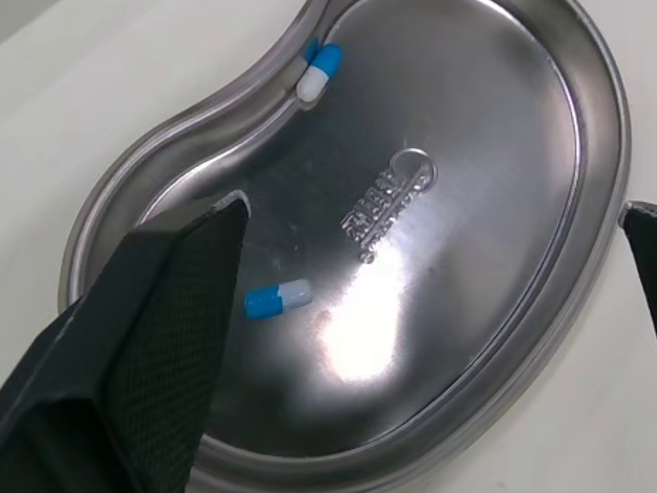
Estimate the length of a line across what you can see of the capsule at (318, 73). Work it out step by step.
Physical size ≈ 2.1 cm
Endpoints: (301, 100), (337, 46)
Size in pixels = sqrt((337 - 301)^2 + (100 - 46)^2) = 65 px
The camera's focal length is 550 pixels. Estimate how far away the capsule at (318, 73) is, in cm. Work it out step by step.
Distance from the camera = focal length * physical size / size in pixels = 550 * 2.1 / 65 = 17.8 cm
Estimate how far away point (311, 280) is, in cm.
16.4
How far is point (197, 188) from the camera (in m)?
0.162
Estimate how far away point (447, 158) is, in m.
0.185
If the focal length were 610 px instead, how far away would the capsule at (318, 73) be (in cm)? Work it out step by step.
Distance from the camera = focal length * physical size / size in pixels = 610 * 2.1 / 65 = 19.7 cm
